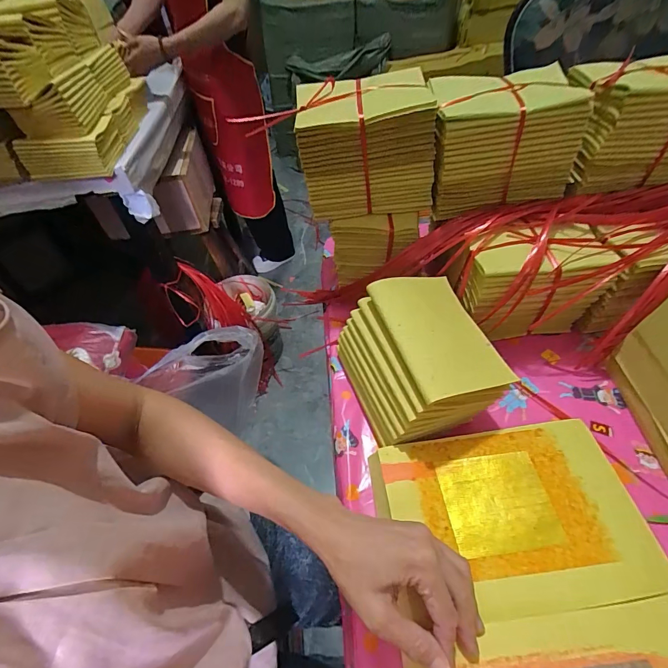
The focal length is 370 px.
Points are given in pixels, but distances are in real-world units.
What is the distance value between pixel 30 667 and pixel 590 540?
40.8 centimetres

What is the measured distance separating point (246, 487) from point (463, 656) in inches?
8.35

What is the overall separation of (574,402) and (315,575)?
0.41 m

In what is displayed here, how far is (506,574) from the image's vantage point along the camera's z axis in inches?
12.81

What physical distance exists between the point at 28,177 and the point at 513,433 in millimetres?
1010

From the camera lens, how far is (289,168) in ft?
8.00

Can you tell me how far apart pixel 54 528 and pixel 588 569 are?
402mm

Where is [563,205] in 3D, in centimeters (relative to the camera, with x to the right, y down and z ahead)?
(28.2, -15.8, 45.6)

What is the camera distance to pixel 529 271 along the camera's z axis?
0.43m

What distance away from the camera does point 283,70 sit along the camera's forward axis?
2.28 meters

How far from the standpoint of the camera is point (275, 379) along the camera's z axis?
1.41m

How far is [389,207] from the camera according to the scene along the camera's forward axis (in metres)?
0.50

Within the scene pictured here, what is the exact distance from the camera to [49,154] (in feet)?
2.42

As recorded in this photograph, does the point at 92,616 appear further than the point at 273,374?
No

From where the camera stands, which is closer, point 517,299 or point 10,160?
point 517,299

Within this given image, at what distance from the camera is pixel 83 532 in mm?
198

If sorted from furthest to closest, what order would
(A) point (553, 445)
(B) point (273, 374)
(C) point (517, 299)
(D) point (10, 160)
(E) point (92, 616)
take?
(B) point (273, 374) > (D) point (10, 160) > (C) point (517, 299) > (A) point (553, 445) > (E) point (92, 616)

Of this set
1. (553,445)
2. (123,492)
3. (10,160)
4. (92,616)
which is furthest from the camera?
(10,160)

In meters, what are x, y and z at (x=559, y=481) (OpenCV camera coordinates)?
(0.226, 0.148, 0.372)

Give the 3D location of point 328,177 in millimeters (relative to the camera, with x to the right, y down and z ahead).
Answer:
(-7, -199, 472)

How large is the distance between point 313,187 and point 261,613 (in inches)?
19.80

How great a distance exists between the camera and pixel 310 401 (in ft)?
4.43
